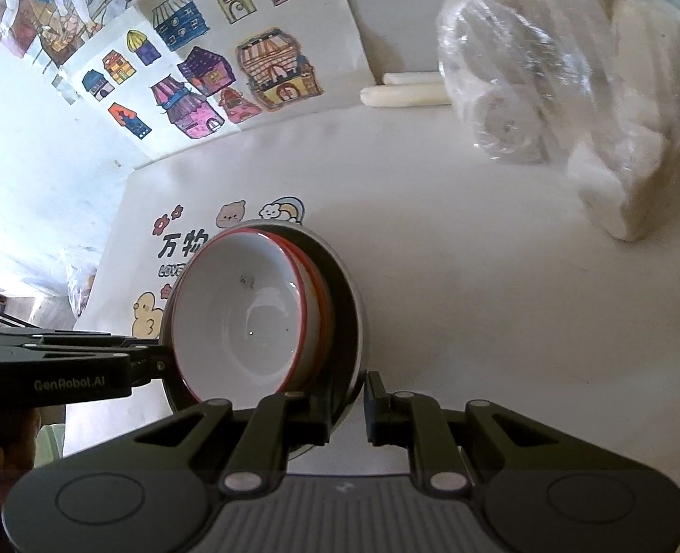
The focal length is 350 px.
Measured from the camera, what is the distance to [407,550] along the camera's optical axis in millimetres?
37

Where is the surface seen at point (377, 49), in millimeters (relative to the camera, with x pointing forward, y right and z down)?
(298, 36, -229)

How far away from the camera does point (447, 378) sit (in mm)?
222

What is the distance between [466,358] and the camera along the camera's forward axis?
0.223 meters

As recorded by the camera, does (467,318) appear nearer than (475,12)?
No

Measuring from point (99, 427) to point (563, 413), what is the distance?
491mm

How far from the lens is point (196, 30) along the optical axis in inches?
10.97

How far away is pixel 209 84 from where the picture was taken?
1.151 feet

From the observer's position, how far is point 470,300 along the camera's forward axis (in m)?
0.237

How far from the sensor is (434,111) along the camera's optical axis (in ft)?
1.036

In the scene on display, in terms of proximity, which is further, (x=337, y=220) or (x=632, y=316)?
(x=337, y=220)

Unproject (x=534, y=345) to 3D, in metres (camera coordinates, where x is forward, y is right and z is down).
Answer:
(0.207, 0.131, 0.045)

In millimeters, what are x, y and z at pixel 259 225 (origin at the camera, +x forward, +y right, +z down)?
(172, -40, -26)

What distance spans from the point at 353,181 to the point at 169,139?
0.319 metres

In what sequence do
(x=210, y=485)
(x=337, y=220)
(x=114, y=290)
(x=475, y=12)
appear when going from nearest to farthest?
(x=210, y=485), (x=475, y=12), (x=337, y=220), (x=114, y=290)

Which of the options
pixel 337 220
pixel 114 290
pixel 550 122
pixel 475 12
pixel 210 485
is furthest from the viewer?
pixel 114 290

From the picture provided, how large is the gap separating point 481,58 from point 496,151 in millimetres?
86

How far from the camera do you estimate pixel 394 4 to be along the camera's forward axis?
0.245 m

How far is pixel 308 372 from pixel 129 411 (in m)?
0.320

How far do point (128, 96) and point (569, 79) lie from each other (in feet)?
1.600

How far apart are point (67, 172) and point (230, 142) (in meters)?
0.423

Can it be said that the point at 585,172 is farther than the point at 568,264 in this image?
No

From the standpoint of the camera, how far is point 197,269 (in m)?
0.168
